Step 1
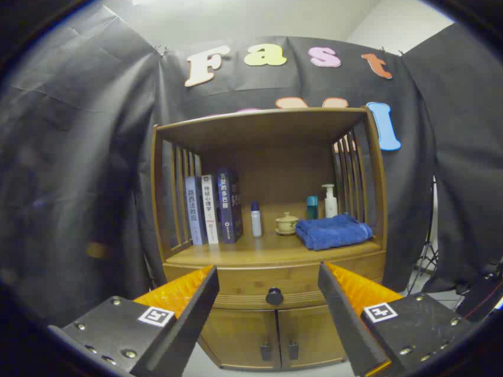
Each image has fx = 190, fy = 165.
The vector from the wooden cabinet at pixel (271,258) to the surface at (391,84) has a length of 124 cm.
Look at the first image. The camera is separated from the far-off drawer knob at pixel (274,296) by 34 cm.
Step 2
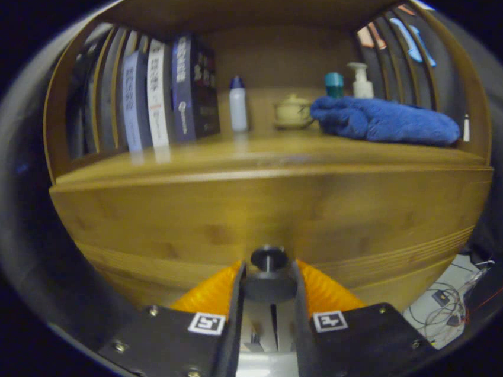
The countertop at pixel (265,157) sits 12 cm from the camera.
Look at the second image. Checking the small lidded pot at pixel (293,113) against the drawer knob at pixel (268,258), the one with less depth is the drawer knob.
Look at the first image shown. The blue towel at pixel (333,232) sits 43 cm from the camera.
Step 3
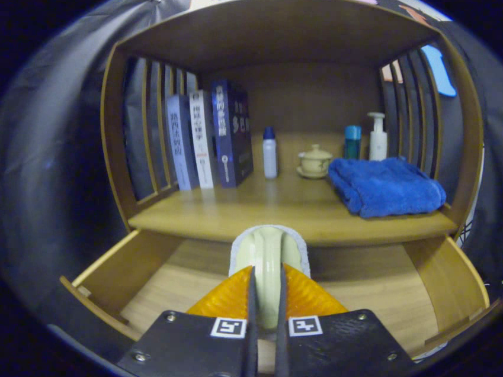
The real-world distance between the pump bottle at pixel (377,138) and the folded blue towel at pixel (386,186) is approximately 23 cm.
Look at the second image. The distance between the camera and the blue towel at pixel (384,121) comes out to 14 cm.
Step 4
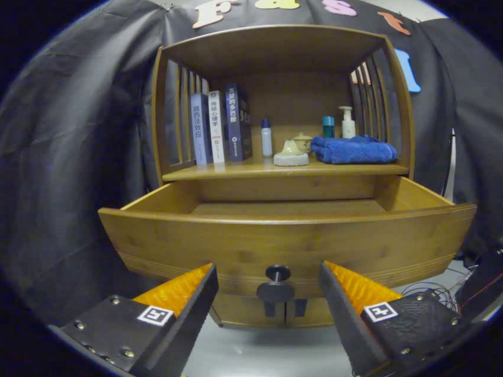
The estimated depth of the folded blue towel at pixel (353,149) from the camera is 36 cm.
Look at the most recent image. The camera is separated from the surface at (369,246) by 16 cm.
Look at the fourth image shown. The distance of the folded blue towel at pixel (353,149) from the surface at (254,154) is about 39 cm.
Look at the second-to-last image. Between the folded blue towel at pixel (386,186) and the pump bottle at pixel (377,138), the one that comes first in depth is the folded blue towel.
